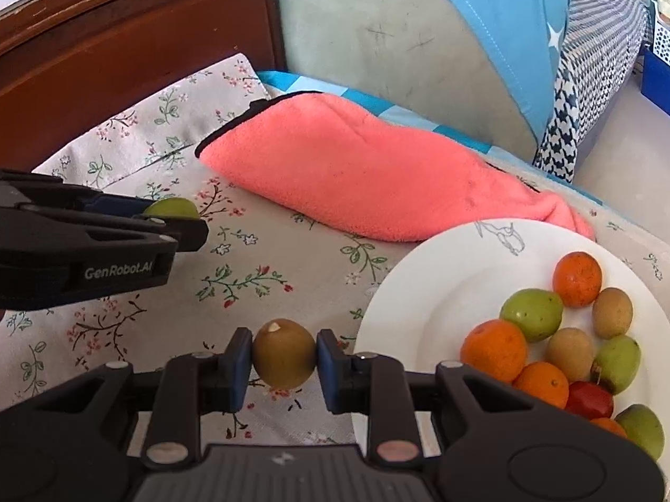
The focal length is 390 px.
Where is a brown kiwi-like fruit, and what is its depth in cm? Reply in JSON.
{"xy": [285, 346], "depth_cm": 12.8}
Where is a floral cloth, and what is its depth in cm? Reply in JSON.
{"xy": [267, 260], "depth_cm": 24.5}
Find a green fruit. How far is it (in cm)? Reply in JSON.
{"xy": [534, 310], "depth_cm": 16.2}
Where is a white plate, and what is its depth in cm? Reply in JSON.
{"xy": [452, 285], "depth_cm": 20.2}
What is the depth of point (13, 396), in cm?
19.5
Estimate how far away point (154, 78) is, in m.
0.363
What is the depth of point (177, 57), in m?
0.367
